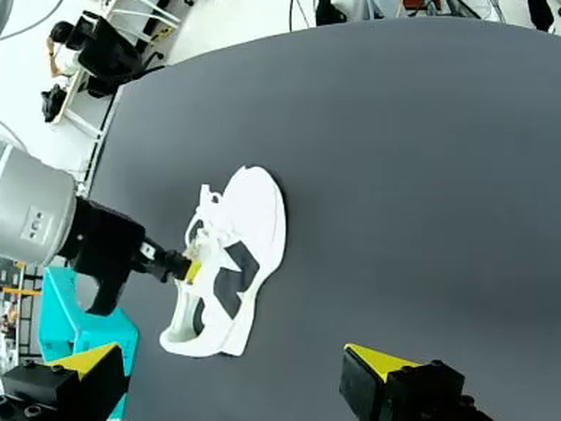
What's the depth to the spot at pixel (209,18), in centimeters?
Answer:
231.4
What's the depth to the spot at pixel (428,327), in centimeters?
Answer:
29.8
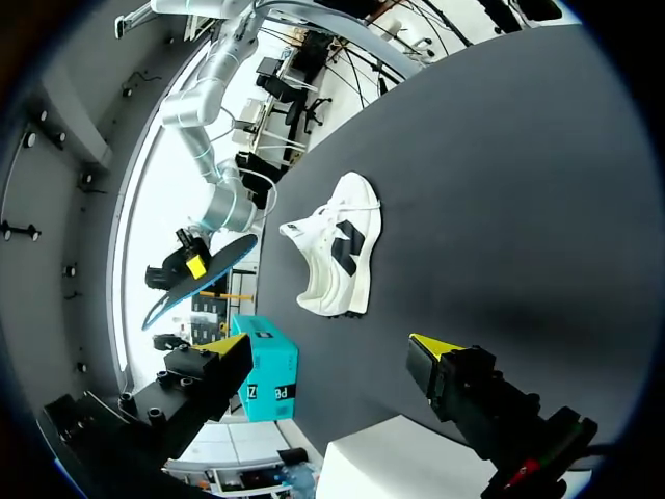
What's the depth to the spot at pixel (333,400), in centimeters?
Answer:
44.1
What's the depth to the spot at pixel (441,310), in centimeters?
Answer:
27.3
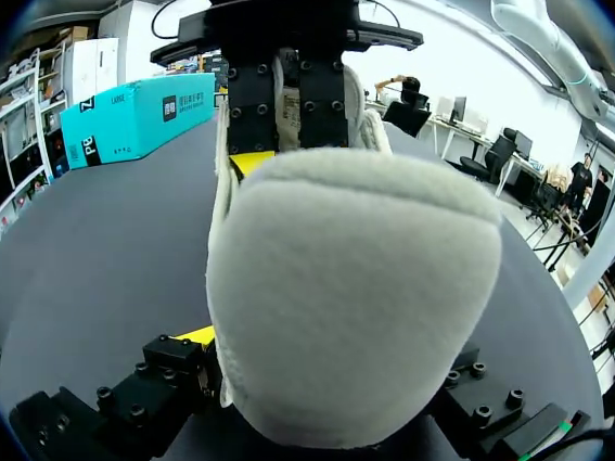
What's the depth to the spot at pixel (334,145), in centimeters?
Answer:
10.8
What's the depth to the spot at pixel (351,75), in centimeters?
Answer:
9.7
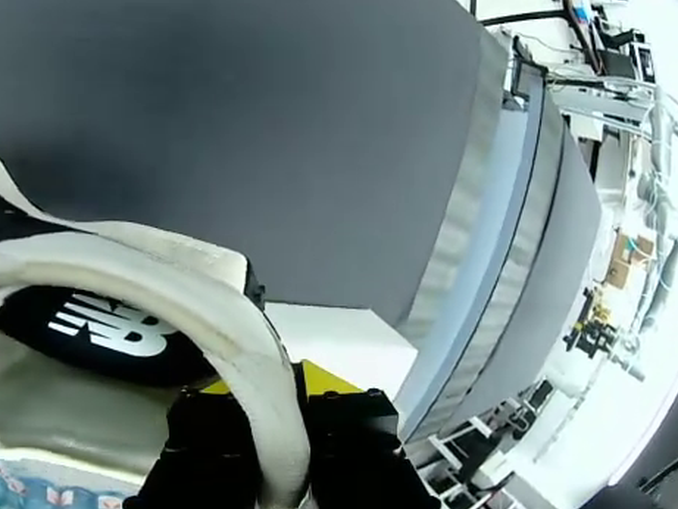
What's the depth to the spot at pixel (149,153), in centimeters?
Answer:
31.1
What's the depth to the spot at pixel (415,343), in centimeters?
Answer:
70.7
